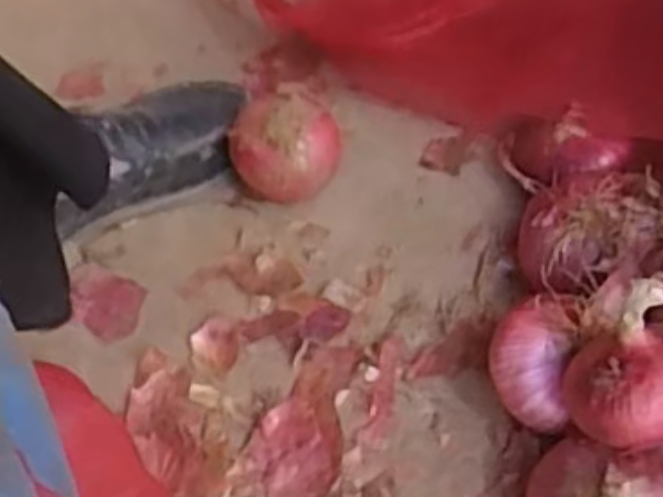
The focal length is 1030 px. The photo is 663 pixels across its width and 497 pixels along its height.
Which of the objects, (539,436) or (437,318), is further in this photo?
(437,318)

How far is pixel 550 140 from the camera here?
2.350ft

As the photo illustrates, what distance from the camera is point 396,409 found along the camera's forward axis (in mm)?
643

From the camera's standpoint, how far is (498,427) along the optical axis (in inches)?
24.74

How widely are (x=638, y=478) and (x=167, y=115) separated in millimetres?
414

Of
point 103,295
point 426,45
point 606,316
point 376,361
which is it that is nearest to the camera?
point 606,316

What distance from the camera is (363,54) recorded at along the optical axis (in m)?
0.80

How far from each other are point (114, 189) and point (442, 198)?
0.774 ft

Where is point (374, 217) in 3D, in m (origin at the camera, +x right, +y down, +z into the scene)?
(0.031, -0.022, 0.746)

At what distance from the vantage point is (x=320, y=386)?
654 millimetres

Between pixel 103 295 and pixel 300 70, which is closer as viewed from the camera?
pixel 103 295

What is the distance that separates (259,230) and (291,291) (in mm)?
62

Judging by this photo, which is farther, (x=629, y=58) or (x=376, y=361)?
(x=629, y=58)

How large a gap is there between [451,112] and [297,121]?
0.448ft

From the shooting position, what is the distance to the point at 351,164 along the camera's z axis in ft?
2.57

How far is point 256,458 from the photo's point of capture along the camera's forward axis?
633 millimetres

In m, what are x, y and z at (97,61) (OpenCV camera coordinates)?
(-0.194, -0.155, 0.864)

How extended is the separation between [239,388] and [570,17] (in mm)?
363

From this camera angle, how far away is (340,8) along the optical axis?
793mm

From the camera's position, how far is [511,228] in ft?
2.34

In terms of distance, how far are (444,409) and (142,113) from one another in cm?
30.6

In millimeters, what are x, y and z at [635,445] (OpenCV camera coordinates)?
(159, 103, 534)

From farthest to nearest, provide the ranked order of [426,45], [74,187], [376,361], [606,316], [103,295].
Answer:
[426,45] → [103,295] → [376,361] → [606,316] → [74,187]
